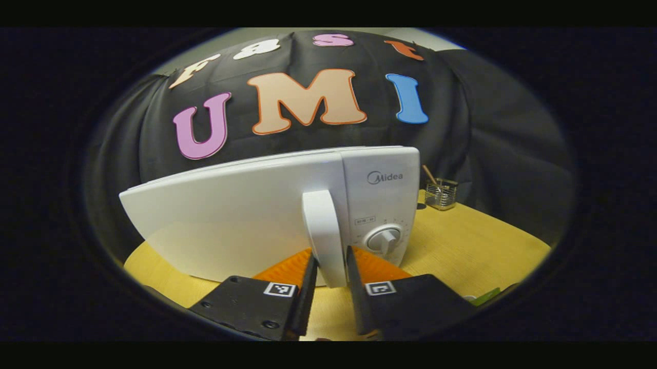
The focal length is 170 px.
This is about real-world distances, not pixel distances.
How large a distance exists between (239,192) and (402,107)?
0.618 m

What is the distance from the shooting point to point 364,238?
15.3 cm

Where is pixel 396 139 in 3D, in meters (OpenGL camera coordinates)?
(0.245, 0.202, -0.536)

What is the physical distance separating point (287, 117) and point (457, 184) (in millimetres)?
576

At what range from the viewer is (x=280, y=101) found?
1.433 feet

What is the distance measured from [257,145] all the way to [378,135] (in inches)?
16.07

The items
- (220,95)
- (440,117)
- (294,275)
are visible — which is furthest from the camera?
(440,117)

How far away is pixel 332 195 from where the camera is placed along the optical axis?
0.132 meters

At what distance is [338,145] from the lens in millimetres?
513

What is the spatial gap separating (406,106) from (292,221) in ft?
2.028

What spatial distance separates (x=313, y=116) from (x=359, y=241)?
0.457 meters

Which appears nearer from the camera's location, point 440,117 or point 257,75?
point 257,75

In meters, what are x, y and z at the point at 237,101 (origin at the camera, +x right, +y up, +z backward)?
(-0.304, 0.331, -0.411)

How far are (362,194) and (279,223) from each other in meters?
0.077

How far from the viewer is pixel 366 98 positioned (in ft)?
1.542

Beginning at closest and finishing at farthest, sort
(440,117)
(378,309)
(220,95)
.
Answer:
(378,309) < (220,95) < (440,117)

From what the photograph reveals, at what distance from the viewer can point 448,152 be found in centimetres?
55.7

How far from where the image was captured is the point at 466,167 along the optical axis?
0.577 metres

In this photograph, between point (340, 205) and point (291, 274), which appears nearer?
point (291, 274)

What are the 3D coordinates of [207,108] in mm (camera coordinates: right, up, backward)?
(-433, 324, -393)

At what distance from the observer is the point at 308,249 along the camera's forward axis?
0.140 meters

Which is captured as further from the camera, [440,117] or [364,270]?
[440,117]

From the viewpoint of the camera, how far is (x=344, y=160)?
0.124 metres
